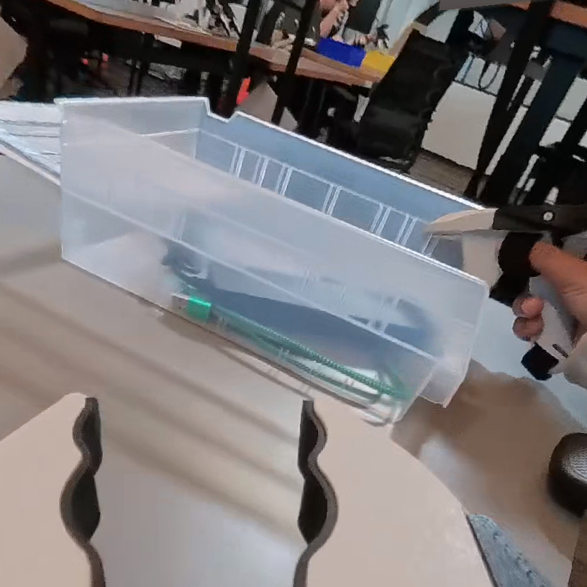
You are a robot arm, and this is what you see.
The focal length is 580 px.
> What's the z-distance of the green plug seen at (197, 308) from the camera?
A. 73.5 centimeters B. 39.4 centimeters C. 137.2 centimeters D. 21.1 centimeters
B. 39.4 centimeters
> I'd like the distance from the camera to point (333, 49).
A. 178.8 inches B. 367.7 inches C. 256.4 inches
A. 178.8 inches
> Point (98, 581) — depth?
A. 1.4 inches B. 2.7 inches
B. 2.7 inches
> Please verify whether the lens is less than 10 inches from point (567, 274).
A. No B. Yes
A. No
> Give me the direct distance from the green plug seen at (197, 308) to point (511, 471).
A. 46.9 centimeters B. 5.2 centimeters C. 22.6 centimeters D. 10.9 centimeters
C. 22.6 centimeters
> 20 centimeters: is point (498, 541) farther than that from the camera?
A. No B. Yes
A. No
